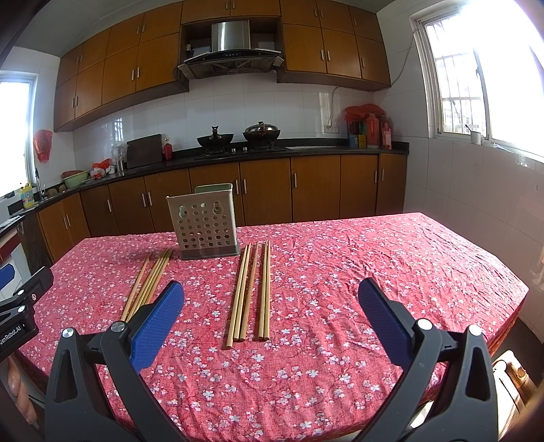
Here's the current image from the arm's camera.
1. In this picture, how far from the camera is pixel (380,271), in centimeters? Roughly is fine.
That's 35 centimeters.
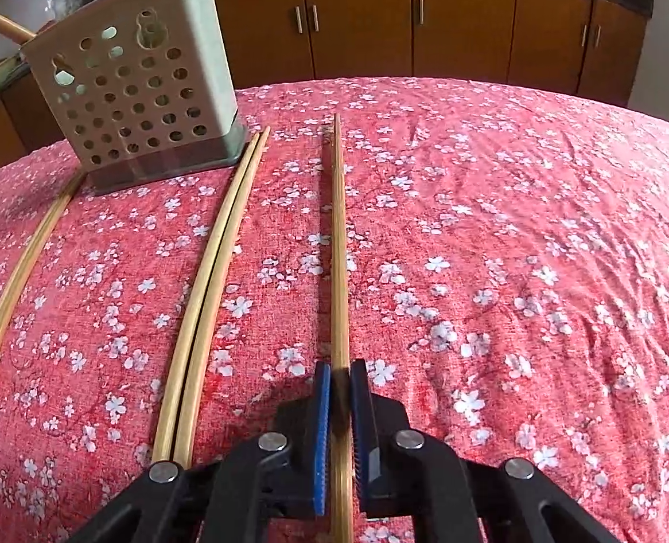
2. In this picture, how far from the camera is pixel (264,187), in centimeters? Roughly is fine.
That's 21 centimeters.
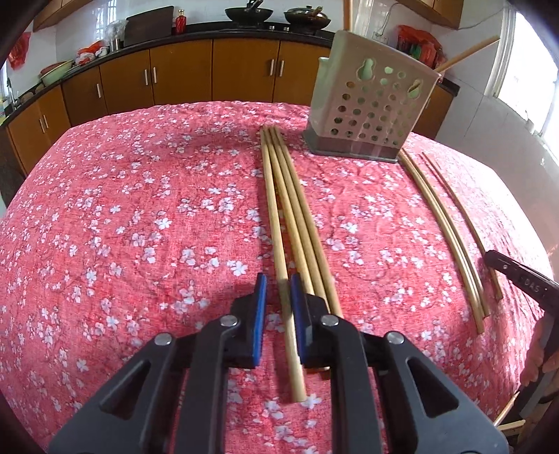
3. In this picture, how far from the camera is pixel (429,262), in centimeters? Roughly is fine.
That's 16 centimeters.
